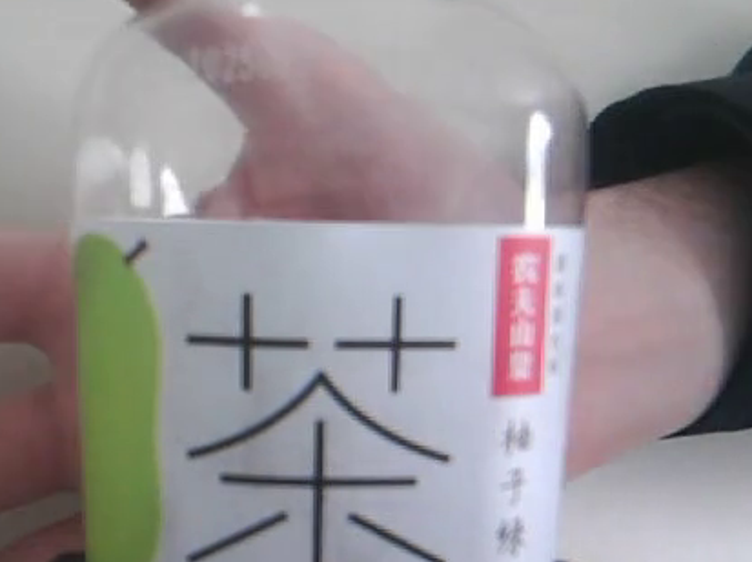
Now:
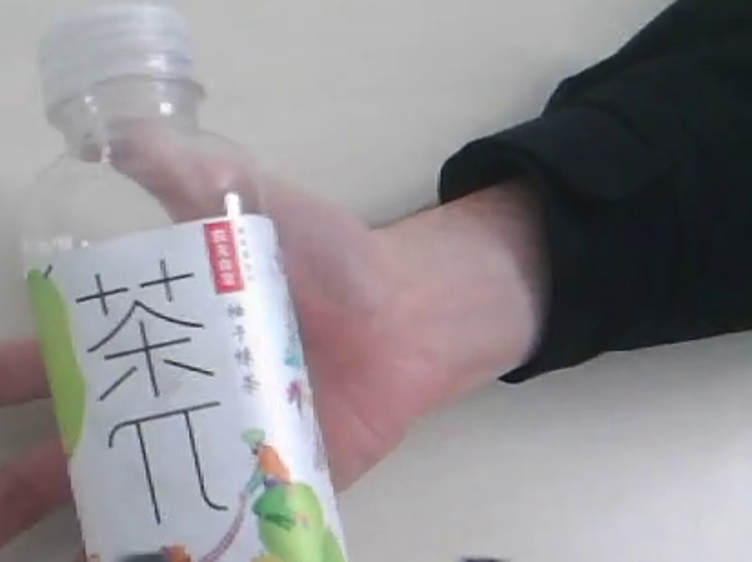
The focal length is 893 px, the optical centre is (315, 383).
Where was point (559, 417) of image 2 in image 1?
[676, 485]
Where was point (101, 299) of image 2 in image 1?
moved
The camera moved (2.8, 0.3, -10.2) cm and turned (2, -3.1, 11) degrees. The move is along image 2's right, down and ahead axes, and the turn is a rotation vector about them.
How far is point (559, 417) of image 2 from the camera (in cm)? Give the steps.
Match in image 1: (676, 485)
Lens distortion: small
Without the rotation = (676, 485) rotated by (-2, 3.1, -11) degrees = (751, 442)
Disparity in x = 751 - 559 = 192 px
Pixels from centre = 751 - 315 = 436 px
Depth = (focal length * move right - pixels from centre * move ahead) / disparity = (893 * 2.8 - 436 * (-10.2)) / 192 = (2500.4 - (-4447.2)) / 192 = 6947.6 / 192 = 36.2 cm
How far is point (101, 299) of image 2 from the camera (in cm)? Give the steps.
Match in image 1: it moved, so can't triangulate
Estimated depth: about 16.9 cm
